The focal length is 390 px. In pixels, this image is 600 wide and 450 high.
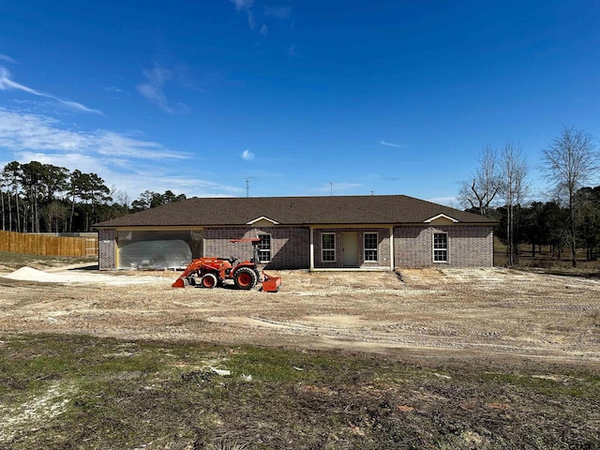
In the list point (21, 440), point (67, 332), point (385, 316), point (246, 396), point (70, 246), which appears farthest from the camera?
point (70, 246)

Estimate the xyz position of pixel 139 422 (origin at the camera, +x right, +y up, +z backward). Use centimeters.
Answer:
(-164, -201, -397)

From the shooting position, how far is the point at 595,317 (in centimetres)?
982

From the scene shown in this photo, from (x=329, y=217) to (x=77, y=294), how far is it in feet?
45.5

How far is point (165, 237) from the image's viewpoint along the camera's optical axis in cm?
2328

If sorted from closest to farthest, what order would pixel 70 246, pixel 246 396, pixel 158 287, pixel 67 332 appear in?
pixel 246 396
pixel 67 332
pixel 158 287
pixel 70 246

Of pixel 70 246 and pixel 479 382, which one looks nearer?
pixel 479 382

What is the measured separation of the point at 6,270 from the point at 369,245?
2083cm

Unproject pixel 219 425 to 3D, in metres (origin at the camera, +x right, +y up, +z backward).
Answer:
(-0.81, -2.03, -3.95)

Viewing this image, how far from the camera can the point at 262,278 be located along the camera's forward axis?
14938mm

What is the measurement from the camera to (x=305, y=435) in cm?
377

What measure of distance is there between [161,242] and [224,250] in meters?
3.83

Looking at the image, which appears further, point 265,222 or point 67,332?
point 265,222

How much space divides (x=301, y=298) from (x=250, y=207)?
1382cm

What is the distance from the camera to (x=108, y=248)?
2320cm

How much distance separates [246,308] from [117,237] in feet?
50.9

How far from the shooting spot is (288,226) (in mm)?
22797

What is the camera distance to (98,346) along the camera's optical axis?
6.97m

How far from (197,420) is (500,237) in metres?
45.7

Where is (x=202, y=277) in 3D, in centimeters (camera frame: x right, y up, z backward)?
(-379, -207, -1519)

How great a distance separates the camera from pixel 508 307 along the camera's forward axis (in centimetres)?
1131

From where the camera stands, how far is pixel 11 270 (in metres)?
22.3

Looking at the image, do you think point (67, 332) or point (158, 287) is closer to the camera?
point (67, 332)
